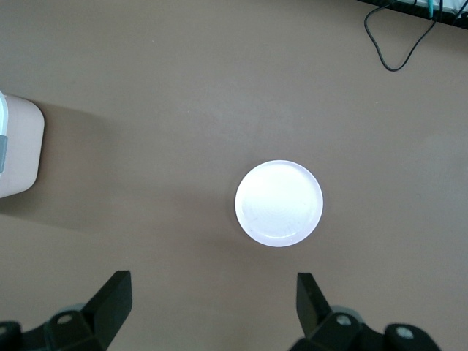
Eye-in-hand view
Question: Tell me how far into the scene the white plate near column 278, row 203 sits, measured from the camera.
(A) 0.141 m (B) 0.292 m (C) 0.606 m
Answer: C

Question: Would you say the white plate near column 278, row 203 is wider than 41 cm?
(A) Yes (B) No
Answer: B

